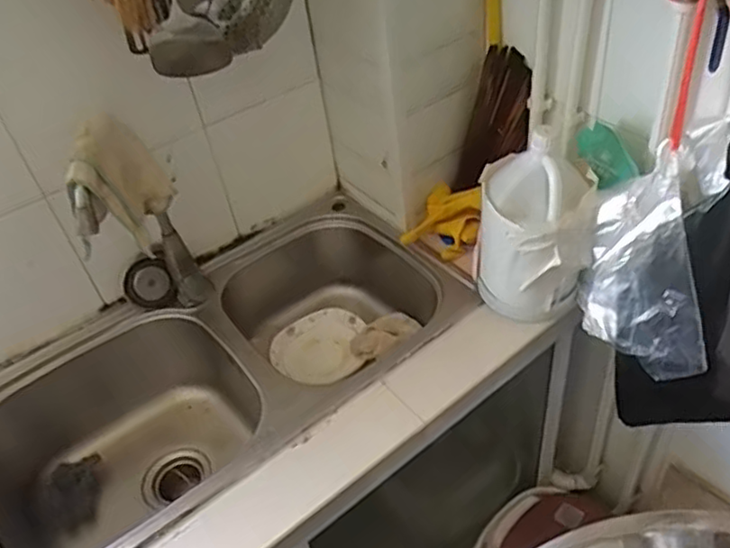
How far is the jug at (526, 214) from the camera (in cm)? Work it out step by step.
Edges: (540, 127), (525, 322)
True size ≈ 27.5 cm
Size in the image = √((540 − 525)² + (322 − 127)²) = 196 px
Focal length ≈ 660 px
Depth = focal length × true size / size in the image = 660 × 27.5 / 196 = 92.6 cm
